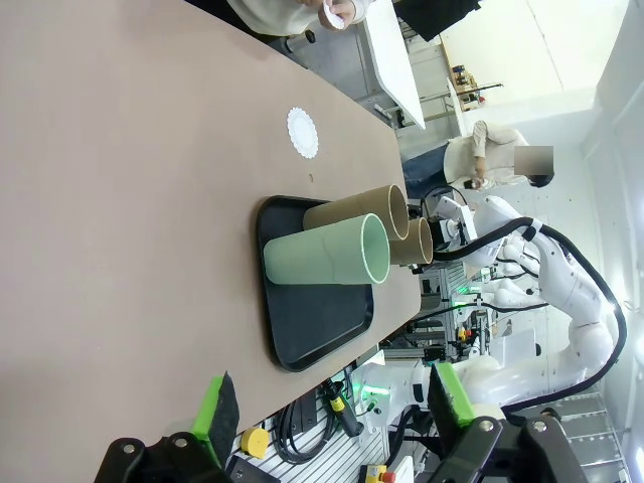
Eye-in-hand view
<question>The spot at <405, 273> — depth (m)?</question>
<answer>I'd say 1.013 m.</answer>
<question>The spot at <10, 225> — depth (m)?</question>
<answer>I'd say 0.223 m.</answer>
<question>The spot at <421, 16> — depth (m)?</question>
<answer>I'd say 3.342 m.</answer>
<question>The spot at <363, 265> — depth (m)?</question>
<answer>I'd say 0.411 m.</answer>
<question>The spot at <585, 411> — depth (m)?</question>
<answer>I'd say 3.519 m.</answer>
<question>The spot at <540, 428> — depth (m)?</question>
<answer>I'd say 0.082 m.</answer>
